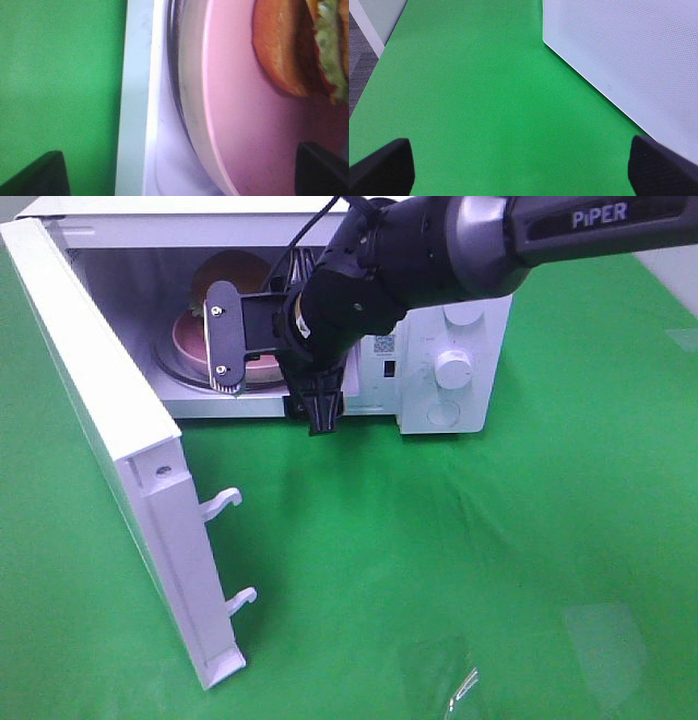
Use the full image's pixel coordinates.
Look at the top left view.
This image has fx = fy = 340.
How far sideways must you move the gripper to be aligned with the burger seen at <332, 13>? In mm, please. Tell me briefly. Just about 94mm right.
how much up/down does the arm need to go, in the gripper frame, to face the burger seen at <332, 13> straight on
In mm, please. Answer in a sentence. Shift 36mm up to line up.
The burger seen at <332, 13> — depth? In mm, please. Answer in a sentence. The camera is 206mm from the burger seen at <332, 13>.
